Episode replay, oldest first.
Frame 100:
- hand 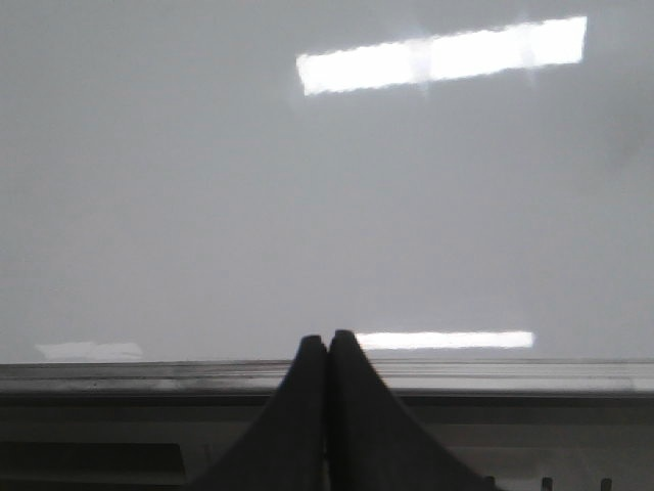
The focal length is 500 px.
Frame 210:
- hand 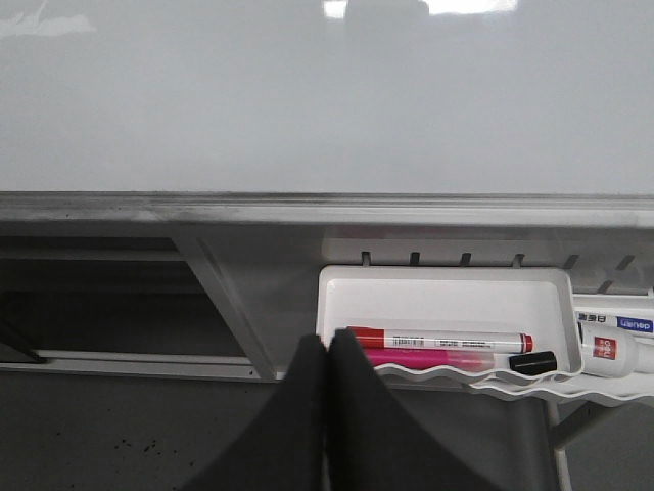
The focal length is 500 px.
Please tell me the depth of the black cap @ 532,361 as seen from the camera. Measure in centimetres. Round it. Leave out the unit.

37

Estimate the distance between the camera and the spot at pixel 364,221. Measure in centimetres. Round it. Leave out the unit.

28

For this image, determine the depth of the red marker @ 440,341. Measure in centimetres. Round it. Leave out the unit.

39

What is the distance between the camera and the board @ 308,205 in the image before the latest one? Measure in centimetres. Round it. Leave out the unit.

34

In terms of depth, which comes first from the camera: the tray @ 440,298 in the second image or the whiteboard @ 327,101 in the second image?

whiteboard

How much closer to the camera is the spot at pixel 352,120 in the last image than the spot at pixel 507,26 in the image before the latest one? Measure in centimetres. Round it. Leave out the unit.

5

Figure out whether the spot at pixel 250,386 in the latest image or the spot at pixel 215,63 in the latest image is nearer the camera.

spot at pixel 215,63 in the latest image

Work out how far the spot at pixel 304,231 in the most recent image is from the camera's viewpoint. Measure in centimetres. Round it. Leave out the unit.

30

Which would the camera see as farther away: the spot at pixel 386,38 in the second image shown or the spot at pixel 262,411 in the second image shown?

spot at pixel 386,38 in the second image shown

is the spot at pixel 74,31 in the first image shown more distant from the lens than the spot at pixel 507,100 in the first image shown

yes

